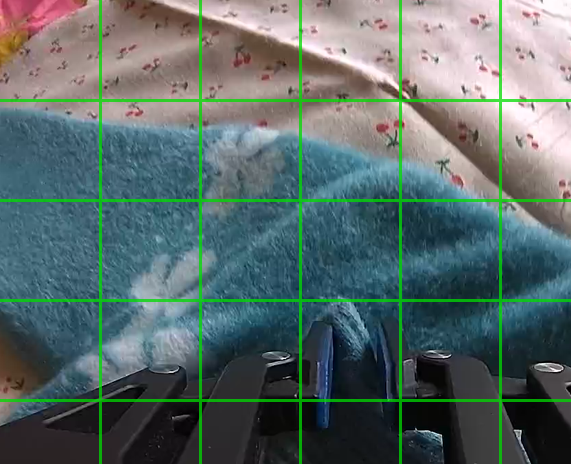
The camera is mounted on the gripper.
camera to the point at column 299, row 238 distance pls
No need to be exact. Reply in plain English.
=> I'd say 20 cm.
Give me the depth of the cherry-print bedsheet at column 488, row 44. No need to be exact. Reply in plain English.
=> Depth: 28 cm.
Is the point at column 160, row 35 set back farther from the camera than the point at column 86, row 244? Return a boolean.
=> True
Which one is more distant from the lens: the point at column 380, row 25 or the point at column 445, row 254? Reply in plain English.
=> Looks like the point at column 380, row 25.
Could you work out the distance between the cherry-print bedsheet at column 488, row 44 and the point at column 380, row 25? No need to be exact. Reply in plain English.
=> Roughly 7 cm.
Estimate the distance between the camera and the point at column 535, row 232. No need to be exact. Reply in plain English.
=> Maybe 19 cm.
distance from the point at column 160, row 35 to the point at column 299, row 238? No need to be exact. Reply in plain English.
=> Best guess: 24 cm.
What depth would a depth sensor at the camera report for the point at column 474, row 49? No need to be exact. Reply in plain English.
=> Roughly 28 cm from the viewpoint.
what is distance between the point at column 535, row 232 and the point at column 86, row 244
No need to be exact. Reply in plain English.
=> It's about 20 cm.
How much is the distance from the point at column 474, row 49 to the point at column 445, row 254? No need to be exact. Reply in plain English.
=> Looks like 15 cm.
